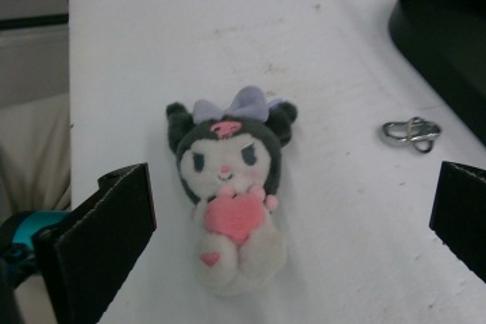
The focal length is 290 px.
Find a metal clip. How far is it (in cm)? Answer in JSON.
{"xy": [416, 131], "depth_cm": 23.1}
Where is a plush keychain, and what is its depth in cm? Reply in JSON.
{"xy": [226, 143], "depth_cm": 16.2}
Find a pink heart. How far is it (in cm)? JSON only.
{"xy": [234, 212], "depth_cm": 14.0}
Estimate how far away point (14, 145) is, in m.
0.372
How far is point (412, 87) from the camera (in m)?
0.267
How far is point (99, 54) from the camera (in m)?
0.273
